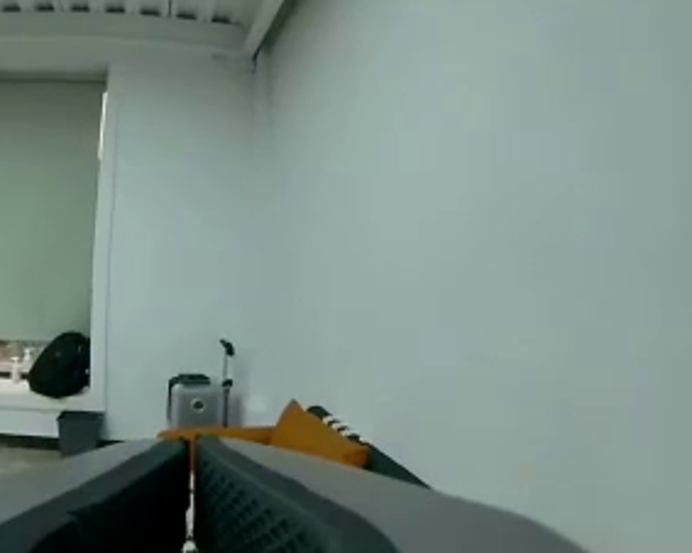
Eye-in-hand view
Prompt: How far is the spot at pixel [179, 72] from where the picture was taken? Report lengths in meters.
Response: 2.335 meters.

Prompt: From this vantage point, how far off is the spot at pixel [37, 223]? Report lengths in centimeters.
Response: 200.6 centimeters.

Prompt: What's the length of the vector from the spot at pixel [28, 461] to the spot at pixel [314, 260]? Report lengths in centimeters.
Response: 229.0 centimeters.

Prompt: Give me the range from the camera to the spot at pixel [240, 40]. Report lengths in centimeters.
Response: 248.2 centimeters.

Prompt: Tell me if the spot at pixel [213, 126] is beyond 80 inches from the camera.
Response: Yes.

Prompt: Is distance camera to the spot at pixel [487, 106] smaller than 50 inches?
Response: Yes.

